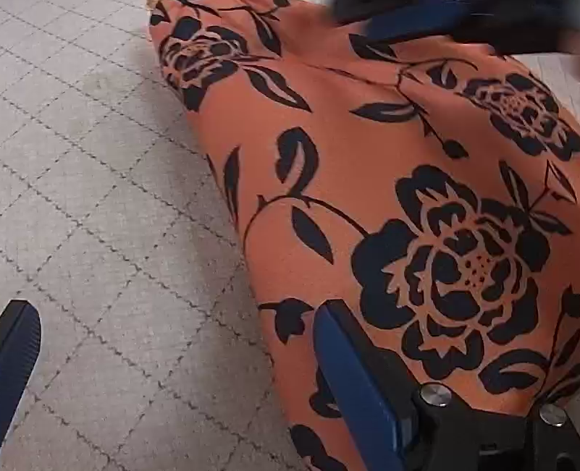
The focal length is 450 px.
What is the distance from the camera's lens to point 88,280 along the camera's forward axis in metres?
0.156

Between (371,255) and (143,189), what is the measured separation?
0.104 meters

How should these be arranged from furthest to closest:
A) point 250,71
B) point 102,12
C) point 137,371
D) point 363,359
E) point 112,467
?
point 102,12 > point 250,71 > point 137,371 > point 112,467 > point 363,359

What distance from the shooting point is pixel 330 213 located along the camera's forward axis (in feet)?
0.475

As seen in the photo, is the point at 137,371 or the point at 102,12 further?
the point at 102,12

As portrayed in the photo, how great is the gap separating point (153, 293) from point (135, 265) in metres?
0.014

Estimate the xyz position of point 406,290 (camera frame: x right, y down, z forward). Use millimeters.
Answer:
(38, 18, 139)

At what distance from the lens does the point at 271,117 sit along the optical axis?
0.514 feet

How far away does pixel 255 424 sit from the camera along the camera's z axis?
14.3 centimetres

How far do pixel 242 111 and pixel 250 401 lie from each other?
104 mm

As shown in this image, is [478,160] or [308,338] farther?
[478,160]

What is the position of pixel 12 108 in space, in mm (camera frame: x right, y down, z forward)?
(-145, -67, 195)

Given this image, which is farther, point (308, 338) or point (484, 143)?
point (484, 143)

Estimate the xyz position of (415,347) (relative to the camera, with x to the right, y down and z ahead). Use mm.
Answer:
(40, 35, 132)

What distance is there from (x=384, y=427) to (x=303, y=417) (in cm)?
5.0

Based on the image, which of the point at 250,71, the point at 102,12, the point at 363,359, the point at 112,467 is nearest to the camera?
the point at 363,359

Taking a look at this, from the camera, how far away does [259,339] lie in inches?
6.34

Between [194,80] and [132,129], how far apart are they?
50 millimetres

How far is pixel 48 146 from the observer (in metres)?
0.187

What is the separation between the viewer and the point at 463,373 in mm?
131

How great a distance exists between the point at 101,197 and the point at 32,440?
4.18 inches

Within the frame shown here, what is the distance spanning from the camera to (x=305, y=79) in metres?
0.169

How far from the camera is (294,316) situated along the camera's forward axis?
0.435ft
